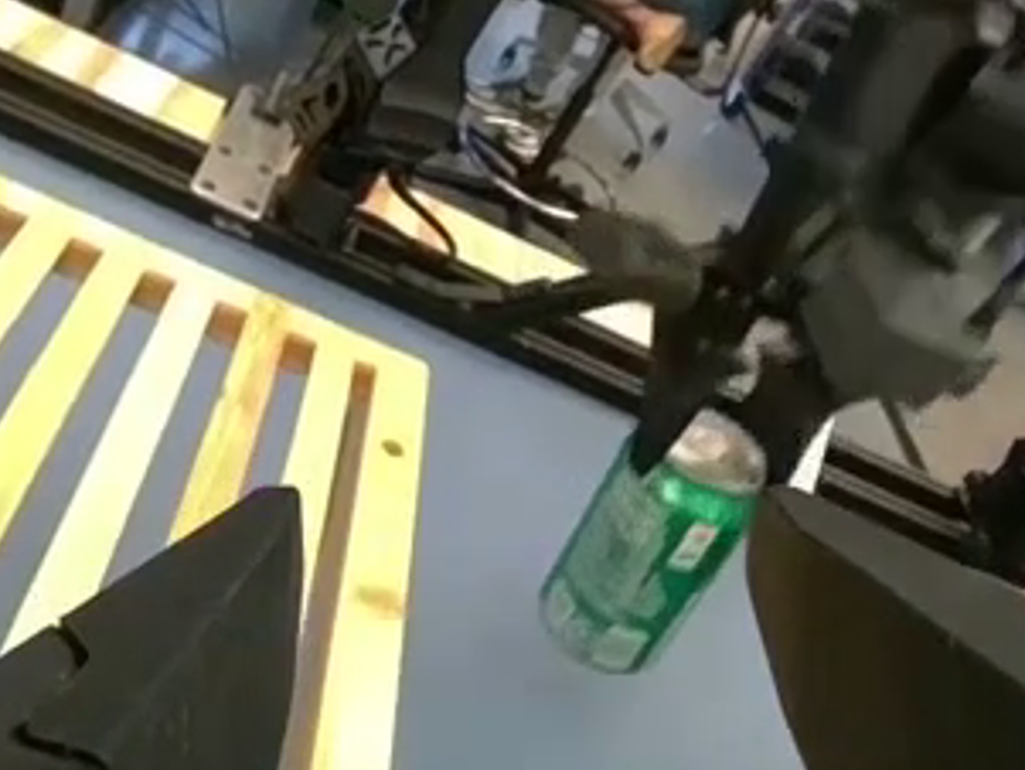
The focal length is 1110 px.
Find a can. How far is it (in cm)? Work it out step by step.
Pixel: (652, 577)
Endpoints: (592, 498), (714, 580)
Apparent span = √((714 − 592)² + (580 − 498)²) = 147 px
Actual span ≈ 6.4 cm
Distance from the camera = focal length × actual span ÷ apparent span = 1110 × 6.4 ÷ 147 = 48.3 cm
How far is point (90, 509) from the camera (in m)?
0.292
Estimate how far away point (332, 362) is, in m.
0.395
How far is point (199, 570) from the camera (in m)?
0.084
